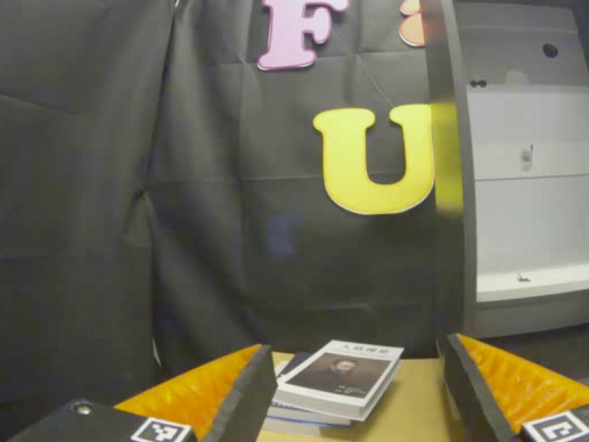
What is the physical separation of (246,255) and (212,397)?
0.925 m

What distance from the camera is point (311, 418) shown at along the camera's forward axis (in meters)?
0.559

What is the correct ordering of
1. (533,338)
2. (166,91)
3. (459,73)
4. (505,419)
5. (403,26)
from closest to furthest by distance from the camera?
(505,419) < (459,73) < (533,338) < (403,26) < (166,91)

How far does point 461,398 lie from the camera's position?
117mm

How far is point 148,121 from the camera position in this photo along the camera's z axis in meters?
1.055

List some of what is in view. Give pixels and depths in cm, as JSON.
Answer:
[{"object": "book", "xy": [338, 378], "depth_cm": 62.3}, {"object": "open cabinet", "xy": [559, 154], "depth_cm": 60.9}]

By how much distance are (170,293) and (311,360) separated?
0.543 m

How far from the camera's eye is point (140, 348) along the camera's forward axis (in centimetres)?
93.3

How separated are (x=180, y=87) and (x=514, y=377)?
1.205m

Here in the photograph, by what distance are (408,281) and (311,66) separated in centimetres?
77.8

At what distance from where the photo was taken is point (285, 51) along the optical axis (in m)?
1.052

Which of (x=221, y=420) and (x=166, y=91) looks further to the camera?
(x=166, y=91)

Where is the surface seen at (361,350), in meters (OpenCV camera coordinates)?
(0.138, 0.334, 0.764)

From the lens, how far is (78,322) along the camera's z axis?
2.510ft

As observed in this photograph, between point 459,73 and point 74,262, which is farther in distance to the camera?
point 74,262

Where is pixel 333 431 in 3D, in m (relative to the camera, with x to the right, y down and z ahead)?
(0.051, 0.462, 0.589)

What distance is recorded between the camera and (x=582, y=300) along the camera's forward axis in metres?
0.583

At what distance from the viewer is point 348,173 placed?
961mm
